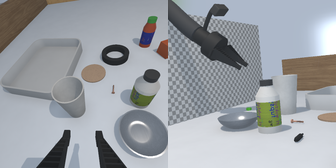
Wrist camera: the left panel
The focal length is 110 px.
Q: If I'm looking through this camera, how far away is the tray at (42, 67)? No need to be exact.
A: 494 millimetres.
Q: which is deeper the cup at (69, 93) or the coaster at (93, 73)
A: The coaster.
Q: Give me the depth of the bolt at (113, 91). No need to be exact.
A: 353 millimetres.
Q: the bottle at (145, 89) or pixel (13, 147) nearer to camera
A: The bottle at (145, 89).
